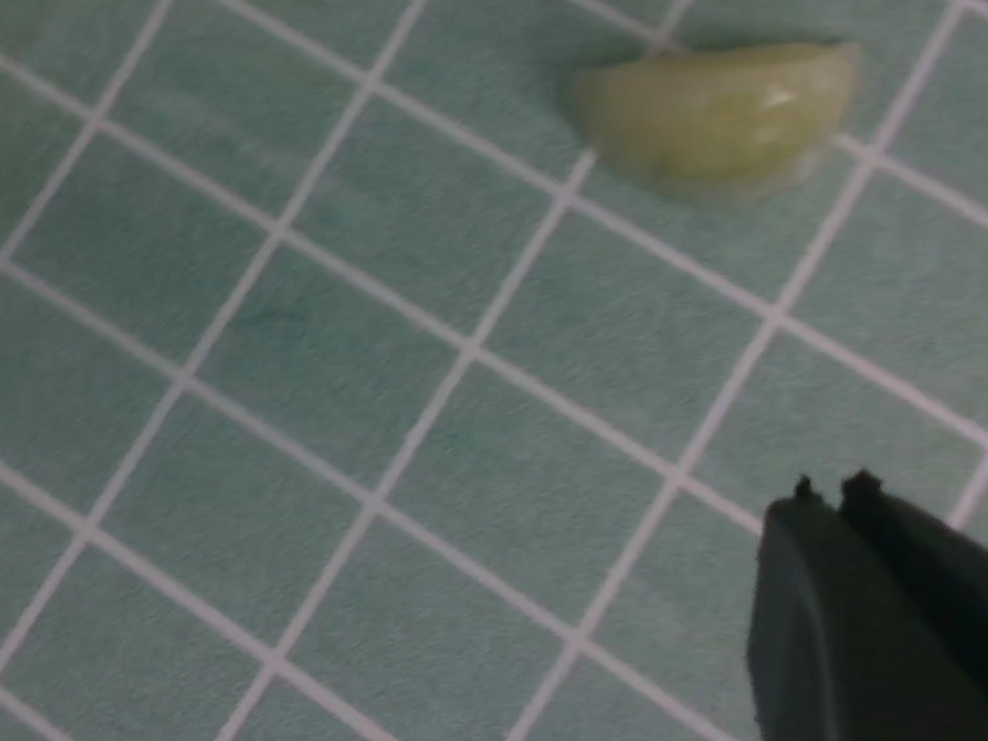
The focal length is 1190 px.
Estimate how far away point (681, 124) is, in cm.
23.6
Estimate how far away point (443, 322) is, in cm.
25.7
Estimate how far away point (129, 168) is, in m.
0.269
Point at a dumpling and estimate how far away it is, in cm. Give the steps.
Location: (716, 112)
Opposite edges: (580, 138), (849, 110)
Apparent size = √((849 - 580)² + (138 - 110)²) = 270 px
Physical size ≈ 5.3 cm
Depth = focal length · physical size / apparent size = 1190 · 5.3 / 270 = 23.4 cm
